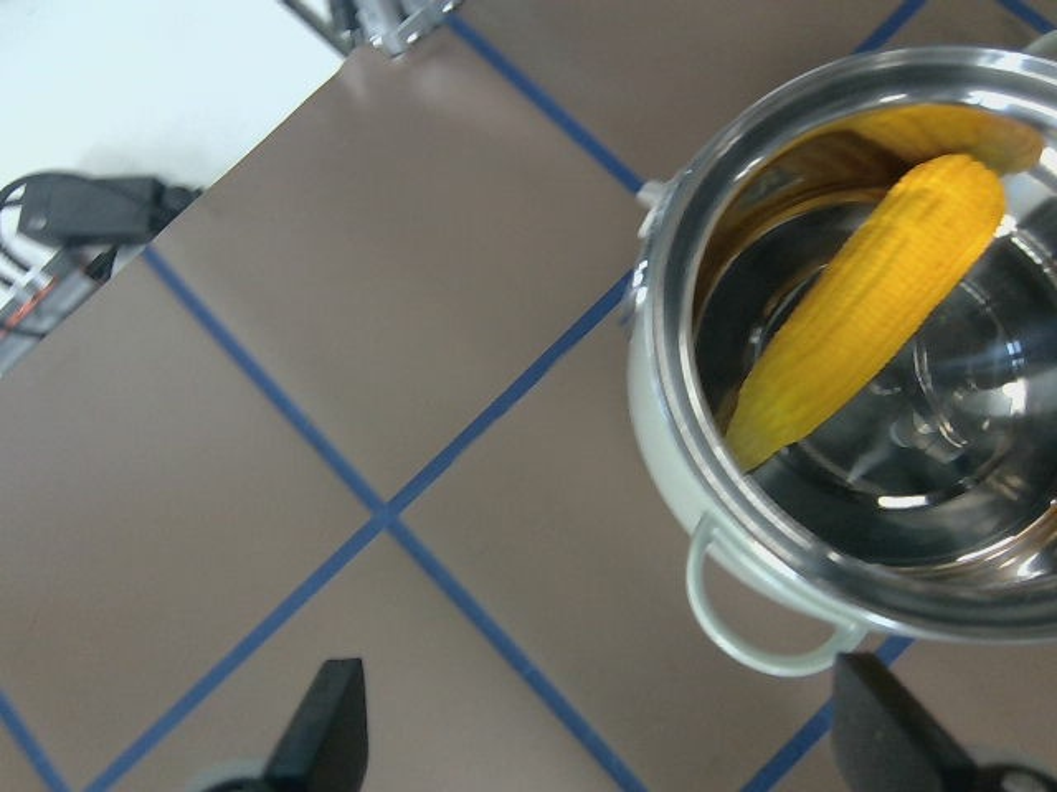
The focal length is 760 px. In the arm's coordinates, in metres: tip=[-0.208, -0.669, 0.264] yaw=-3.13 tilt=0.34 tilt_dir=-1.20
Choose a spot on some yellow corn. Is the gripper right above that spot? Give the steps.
Yellow corn: pixel (933, 223)
Going straight down, the gripper lands at: (616, 604)
Gap right in the picture: about 0.146 m
Gap up in the picture: about 0.165 m
Picture right, in the arm's axes = (cos(yaw), sin(yaw)) = (cos(-3.13), sin(-3.13)) = (-1.000, -0.012)
Picture up, in the arm's axes = (-sin(yaw), cos(yaw)) = (0.012, -1.000)
Move = gap right * picture right + gap up * picture up = 0.146 * (-1.000, -0.012) + 0.165 * (0.012, -1.000) = (-0.144, -0.167) m
New position = tip + move = (-0.208, -0.669) + (-0.144, -0.167) = (-0.352, -0.836) m
Distance to move = sqrt((-0.144)^2 + (-0.167)^2) = 0.221 m
Lined up (within 0.02 m)? 0.221 >= 0.02, so no
